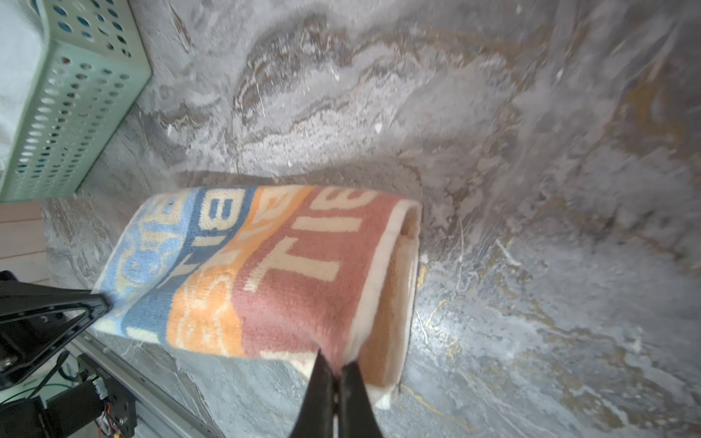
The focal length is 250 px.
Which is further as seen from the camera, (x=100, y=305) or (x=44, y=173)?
(x=44, y=173)

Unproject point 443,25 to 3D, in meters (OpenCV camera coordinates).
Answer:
(0.062, -0.101, 0.139)

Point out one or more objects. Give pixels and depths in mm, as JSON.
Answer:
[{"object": "towel", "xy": [265, 273], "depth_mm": 113}]

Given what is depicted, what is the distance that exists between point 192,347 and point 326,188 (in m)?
0.116

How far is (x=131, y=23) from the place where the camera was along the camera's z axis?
0.897 ft

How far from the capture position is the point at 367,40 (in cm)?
16.0

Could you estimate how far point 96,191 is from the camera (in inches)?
14.67

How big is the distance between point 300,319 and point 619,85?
6.65 inches

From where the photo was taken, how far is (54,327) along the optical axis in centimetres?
19.9

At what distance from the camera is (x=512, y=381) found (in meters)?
0.143

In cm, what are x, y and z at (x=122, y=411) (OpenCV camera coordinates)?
(-34.3, 30.0, 39.7)

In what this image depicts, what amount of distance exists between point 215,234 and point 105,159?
288 mm

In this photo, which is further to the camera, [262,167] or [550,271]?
[262,167]

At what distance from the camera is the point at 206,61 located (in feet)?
0.758

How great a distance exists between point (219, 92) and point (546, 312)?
287 mm

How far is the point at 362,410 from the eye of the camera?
0.062 meters

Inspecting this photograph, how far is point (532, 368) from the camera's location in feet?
0.451
